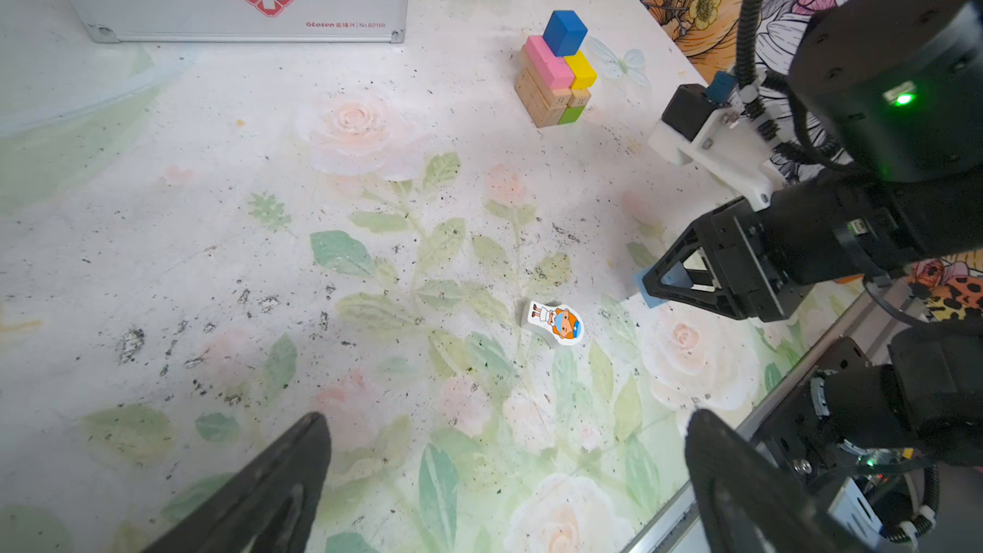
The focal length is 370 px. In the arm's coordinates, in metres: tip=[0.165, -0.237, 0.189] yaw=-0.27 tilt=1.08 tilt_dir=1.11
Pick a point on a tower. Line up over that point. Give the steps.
Tower: at (558, 68)
Going straight down, the gripper lands at: (414, 465)
Offset right in the image ≈ 0.095 m
Offset up in the image ≈ 0.332 m
Image right, in the arm's axes = (cos(yaw), sin(yaw)) = (cos(-0.27), sin(-0.27)) = (0.964, -0.267)
Image up, in the arm's axes = (-sin(yaw), cos(yaw)) = (0.267, 0.964)
Move = offset right × image right + offset up × image up = 0.095 × (0.964, -0.267) + 0.332 × (0.267, 0.964) = (0.180, 0.295) m
Target = tip + move = (0.165, -0.237) + (0.180, 0.295) = (0.345, 0.058) m
Distance to move = √(0.180² + 0.295²) = 0.346 m
Lined up before the move (within 0.02 m)? 0.346 ≥ 0.02, so no
